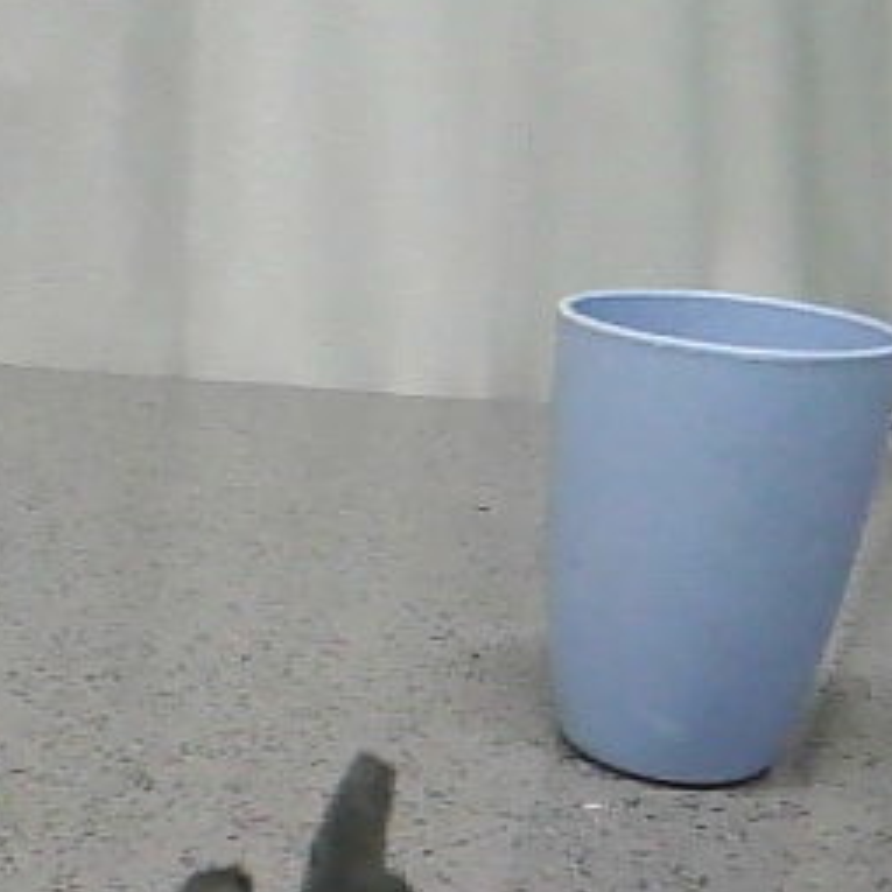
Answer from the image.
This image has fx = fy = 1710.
i need the depth for the blue cup -> Roughly 360 millimetres
the blue cup how wide -> Roughly 67 millimetres
Length of the blue cup (longest side)? -> Roughly 122 millimetres
